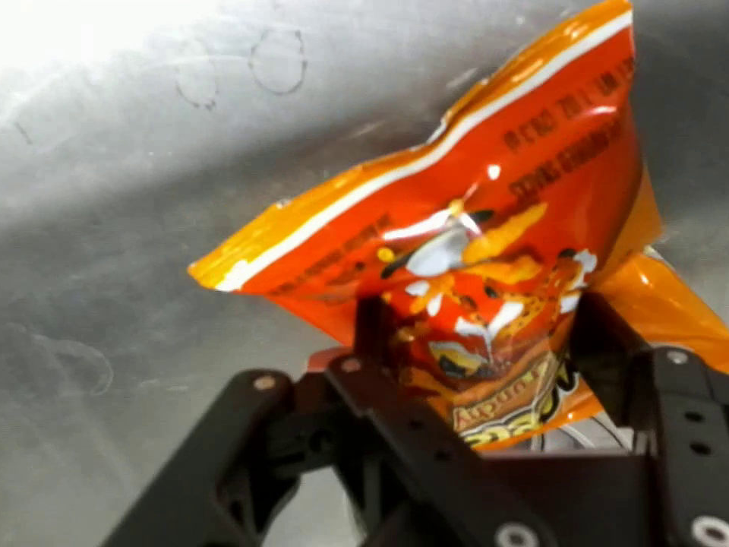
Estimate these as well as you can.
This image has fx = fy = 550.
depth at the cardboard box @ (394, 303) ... not in this picture
more remote of pixel (126, 87) and pixel (121, 441) ... pixel (121, 441)
pixel of the snack packet ... (494, 251)
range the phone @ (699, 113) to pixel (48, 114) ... not in view
